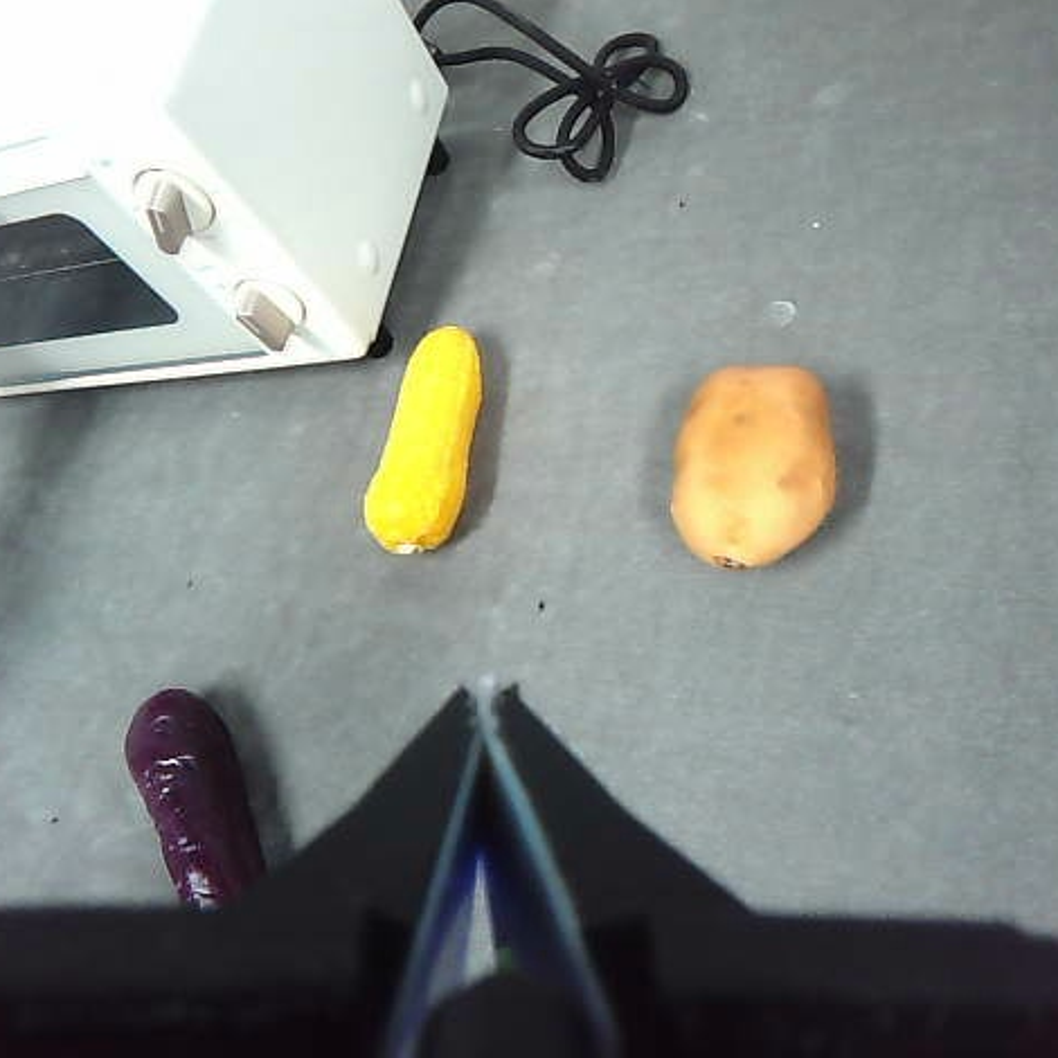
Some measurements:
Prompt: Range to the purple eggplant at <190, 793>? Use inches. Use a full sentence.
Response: From the viewpoint of this photo, the purple eggplant at <190, 793> is 18 in away.

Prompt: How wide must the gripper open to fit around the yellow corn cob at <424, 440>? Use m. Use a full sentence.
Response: The yellow corn cob at <424, 440> is approximately 0.04 m in width.

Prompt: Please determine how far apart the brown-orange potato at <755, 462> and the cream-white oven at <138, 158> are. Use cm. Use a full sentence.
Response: The straight-line distance between the brown-orange potato at <755, 462> and the cream-white oven at <138, 158> is 29 cm.

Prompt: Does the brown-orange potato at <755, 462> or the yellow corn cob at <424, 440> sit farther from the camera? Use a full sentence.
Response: Of the brown-orange potato at <755, 462> and the yellow corn cob at <424, 440>, the one sitting further away is the yellow corn cob.

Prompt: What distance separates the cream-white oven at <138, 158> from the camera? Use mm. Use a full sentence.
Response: Relative to the camera, the cream-white oven at <138, 158> sits at a depth of 443 mm.

